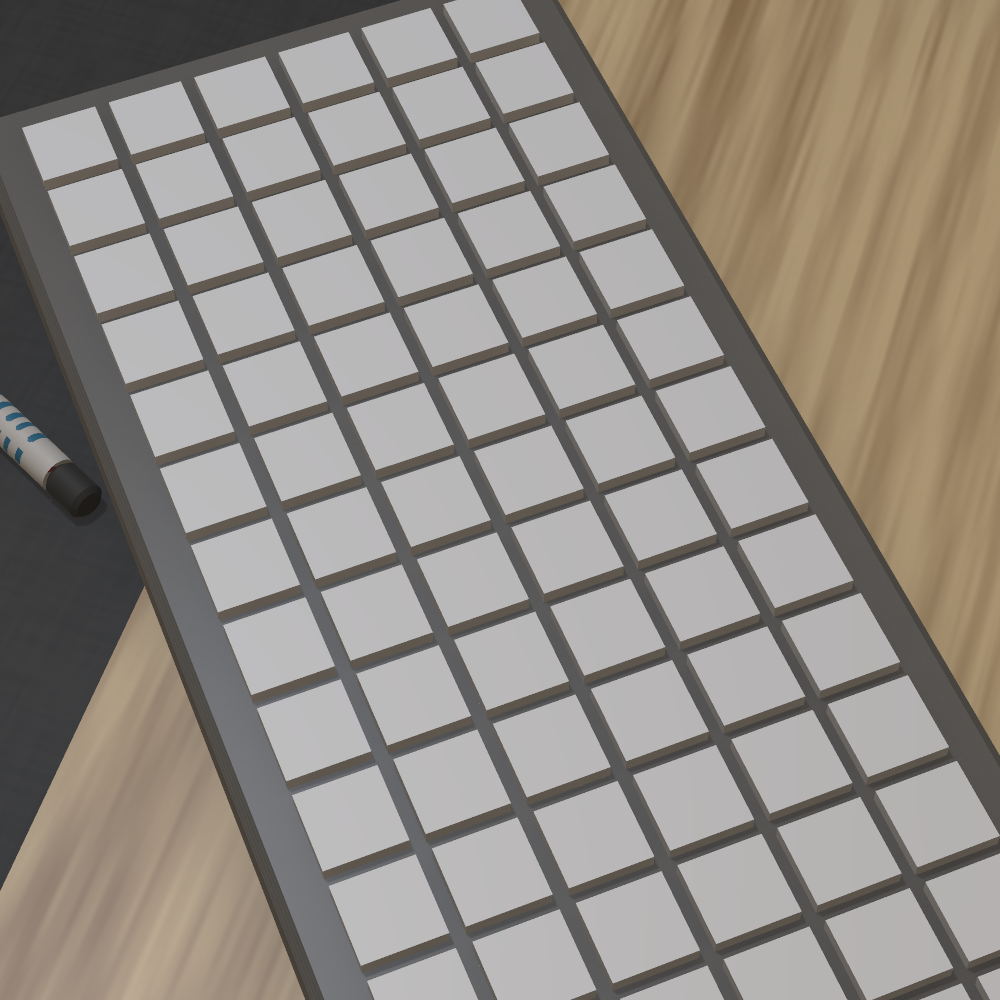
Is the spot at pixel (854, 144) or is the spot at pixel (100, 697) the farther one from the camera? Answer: The spot at pixel (854, 144)
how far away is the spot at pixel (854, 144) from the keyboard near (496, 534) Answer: 0.138 m
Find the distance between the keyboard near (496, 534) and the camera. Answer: 0.491 m
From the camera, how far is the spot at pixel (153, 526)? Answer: 0.497 m
